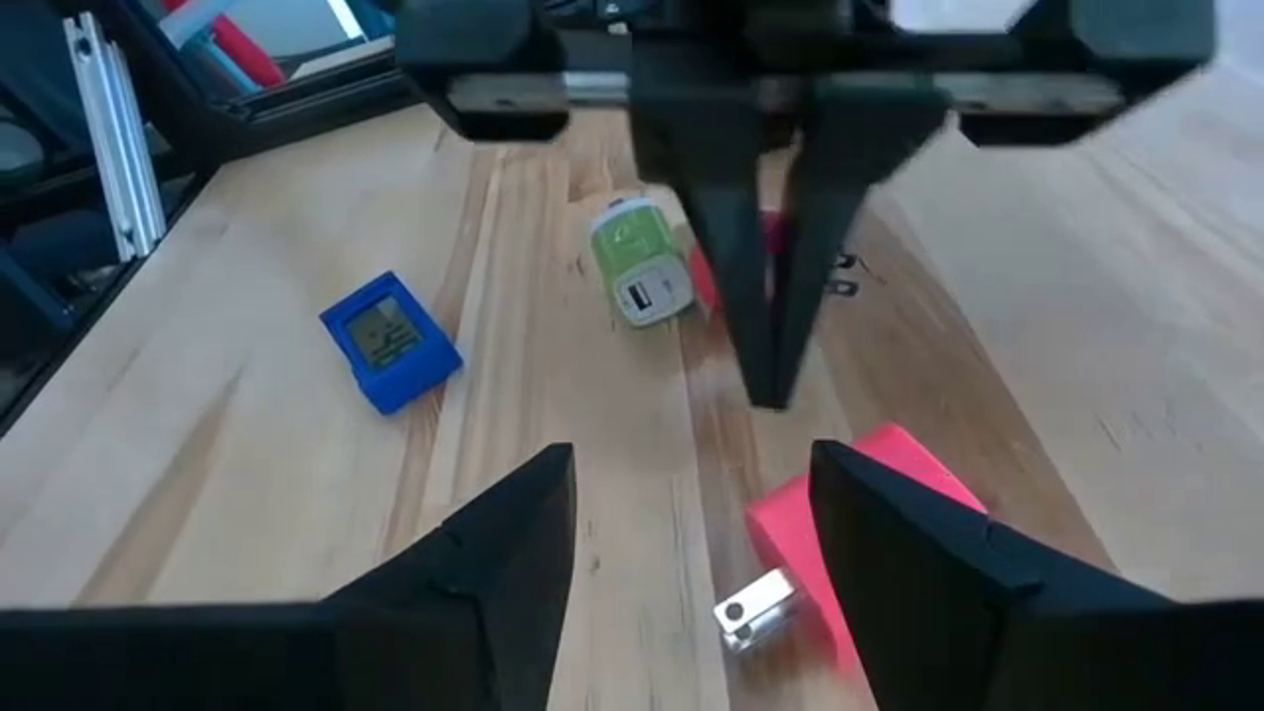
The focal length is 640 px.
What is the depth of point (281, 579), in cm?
19.2
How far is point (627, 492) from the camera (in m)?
0.181
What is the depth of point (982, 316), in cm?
19.1
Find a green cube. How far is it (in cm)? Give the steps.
Pixel: (636, 257)
Endpoints: (620, 200), (660, 320)
Size in pixels = √((660 − 620)² + (320 − 200)²) = 126 px
Real size ≈ 4.5 cm
Distance from the camera = focal length × real size ÷ size in pixels = 640 × 4.5 ÷ 126 = 22.9 cm
